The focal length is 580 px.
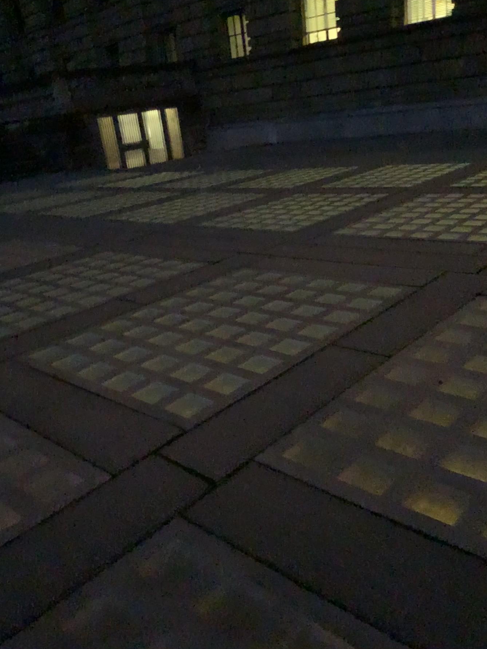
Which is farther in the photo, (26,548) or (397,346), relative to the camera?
(397,346)

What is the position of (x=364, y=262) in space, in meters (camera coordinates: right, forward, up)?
(1.00, 4.80, 0.51)

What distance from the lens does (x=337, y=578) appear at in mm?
1716

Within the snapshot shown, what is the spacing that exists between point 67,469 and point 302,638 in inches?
50.6

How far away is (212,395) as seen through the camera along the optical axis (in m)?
2.94

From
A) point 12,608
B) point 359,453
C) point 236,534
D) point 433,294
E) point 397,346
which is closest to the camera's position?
point 12,608

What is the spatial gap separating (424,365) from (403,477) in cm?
95

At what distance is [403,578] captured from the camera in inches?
66.3

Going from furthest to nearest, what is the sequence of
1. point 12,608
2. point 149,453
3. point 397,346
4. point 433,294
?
1. point 433,294
2. point 397,346
3. point 149,453
4. point 12,608

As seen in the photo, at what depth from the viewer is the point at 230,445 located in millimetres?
2485

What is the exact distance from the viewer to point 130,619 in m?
1.66

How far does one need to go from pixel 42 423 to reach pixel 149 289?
2.11 meters

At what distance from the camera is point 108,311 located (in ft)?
14.5

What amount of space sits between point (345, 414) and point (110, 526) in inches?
44.2

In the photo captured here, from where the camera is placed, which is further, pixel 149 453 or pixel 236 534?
pixel 149 453

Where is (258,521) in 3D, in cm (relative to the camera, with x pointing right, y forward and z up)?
(5, 200, -68)

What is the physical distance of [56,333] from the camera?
410 cm

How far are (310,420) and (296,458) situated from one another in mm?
300

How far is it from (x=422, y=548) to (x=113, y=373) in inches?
80.9

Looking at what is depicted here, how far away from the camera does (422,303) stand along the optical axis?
3.78 m

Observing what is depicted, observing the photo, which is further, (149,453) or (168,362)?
(168,362)

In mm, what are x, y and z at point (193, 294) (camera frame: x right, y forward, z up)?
(-395, 4539, 231)

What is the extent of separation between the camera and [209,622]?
5.34 feet
